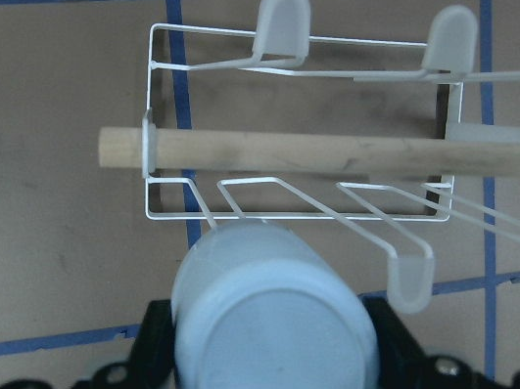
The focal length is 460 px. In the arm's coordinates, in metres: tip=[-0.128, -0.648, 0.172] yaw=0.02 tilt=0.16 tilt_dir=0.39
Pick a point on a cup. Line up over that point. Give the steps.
Cup: at (273, 313)
Spot straight below the gripper: (265, 320)
Offset right in the picture ≈ -0.005 m
Offset up in the picture ≈ 0.016 m
Picture right, in the arm's axes = (cos(yaw), sin(yaw)) = (cos(0.02), sin(0.02)) = (1.000, 0.020)
Picture up, in the arm's axes = (-sin(yaw), cos(yaw)) = (-0.020, 1.000)
Move = offset right * picture right + offset up * picture up = -0.005 * (1.000, 0.020) + 0.016 * (-0.020, 1.000) = (-0.005, 0.016) m
New position = tip + move = (-0.128, -0.648) + (-0.005, 0.016) = (-0.133, -0.632) m
Distance to move = sqrt((-0.005)^2 + 0.016^2) = 0.017 m
Already lined up (within 0.02 m)? 0.017 < 0.02, so yes
